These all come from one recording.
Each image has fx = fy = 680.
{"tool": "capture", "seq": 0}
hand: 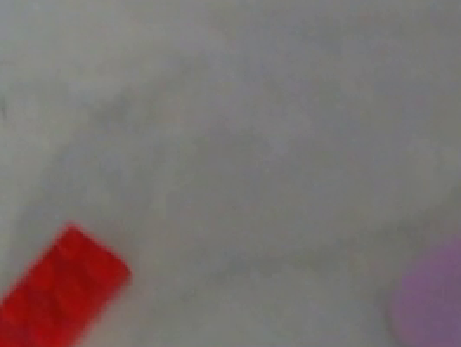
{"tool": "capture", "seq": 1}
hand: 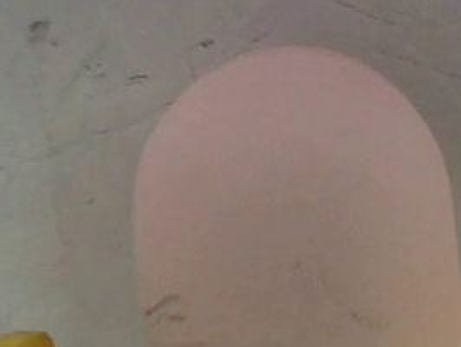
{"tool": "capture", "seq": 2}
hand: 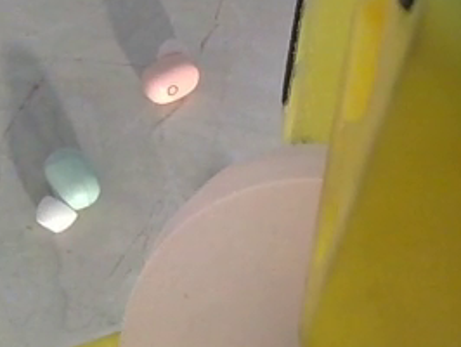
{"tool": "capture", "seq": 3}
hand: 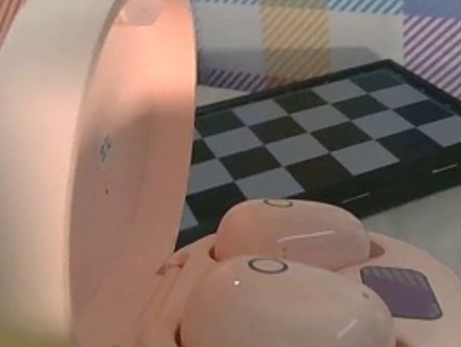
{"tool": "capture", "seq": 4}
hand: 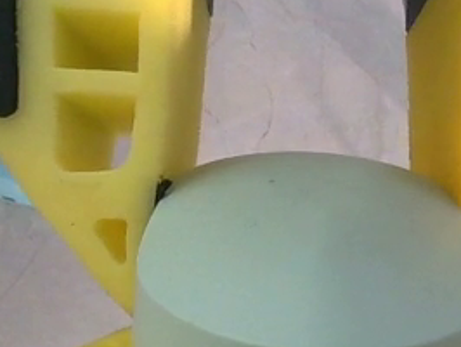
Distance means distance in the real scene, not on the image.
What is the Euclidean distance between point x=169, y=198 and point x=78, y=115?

Looks like 0.7 in.

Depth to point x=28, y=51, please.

Maybe 3.4 in.

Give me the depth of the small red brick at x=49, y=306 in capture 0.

The camera is 11.3 in from the small red brick at x=49, y=306 in capture 0.

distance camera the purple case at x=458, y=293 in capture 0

Roughly 10.7 in from the viewpoint.

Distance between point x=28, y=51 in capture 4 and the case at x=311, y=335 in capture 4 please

approx 2.0 in

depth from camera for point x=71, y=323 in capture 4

Roughly 14.1 in.

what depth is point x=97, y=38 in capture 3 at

2.1 in from the camera.

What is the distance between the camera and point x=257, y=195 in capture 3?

19.4 in or so.

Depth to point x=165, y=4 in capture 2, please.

Close to 10.9 in.

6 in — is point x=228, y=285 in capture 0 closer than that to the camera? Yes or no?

no

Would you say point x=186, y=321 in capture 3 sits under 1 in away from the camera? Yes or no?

no

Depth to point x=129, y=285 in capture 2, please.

The camera is 9.1 in from point x=129, y=285 in capture 2.

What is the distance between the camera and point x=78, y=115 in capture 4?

Roughly 3.6 in from the viewpoint.

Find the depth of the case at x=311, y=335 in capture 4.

Somewhere near 2.3 in.

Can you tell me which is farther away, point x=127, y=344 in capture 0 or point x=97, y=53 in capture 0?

Point x=97, y=53 in capture 0 is the farther one.

